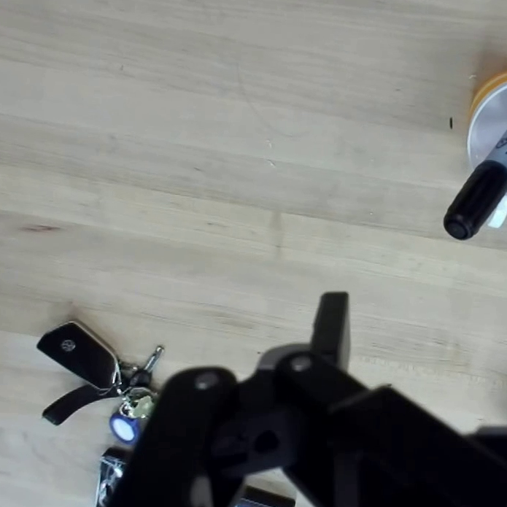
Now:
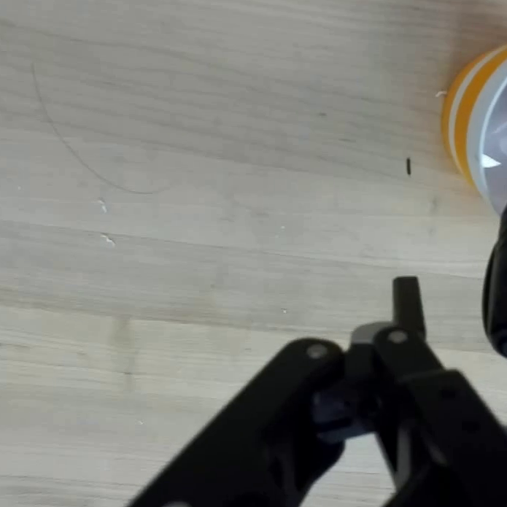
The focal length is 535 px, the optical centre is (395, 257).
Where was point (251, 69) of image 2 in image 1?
[356, 63]
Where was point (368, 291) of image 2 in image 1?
[423, 203]
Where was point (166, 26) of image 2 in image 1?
[309, 38]
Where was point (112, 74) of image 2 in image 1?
[279, 67]
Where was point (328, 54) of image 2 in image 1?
[402, 53]
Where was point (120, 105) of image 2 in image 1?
[282, 84]
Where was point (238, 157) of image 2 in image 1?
[346, 116]
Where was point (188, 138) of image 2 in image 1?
[319, 104]
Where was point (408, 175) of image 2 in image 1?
[450, 128]
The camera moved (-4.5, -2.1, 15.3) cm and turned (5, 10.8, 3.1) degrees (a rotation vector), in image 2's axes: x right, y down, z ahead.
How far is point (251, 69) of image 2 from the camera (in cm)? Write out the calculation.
Match in image 1: (356, 63)
Lens distortion: small
Without the rotation = (356, 63) rotated by (-5, -10.8, -3.1) degrees = (245, 114)
Parallax in y = 114 − 69 = 45 px
Pixels from centre = 114 − 257 = -143 px
Depth = (focal length × move down − pixels from centre × move ahead) ÷ parallax = (535 × (-2.1) − (-143) × 15.3) ÷ 45 = (-1123.5 − (-2187.9)) ÷ 45 = 1064.4 ÷ 45 = 23.7 cm
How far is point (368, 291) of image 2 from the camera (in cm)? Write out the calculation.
Match in image 1: (423, 203)
Lens distortion: small
Without the rotation = (423, 203) rotated by (-5, -10.8, -3.1) degrees = (320, 251)
Parallax in x = 320 − 368 = -48 px
Pixels from centre = 320 − 395 = -75 px
Depth = (focal length × move right − pixels from centre × move ahead) ÷ parallax = (535 × (-4.5) − (-75) × 15.3) ÷ (-48) = (-2407.5 − (-1147.5)) ÷ (-48) = -1260 ÷ (-48) = 26.2 cm
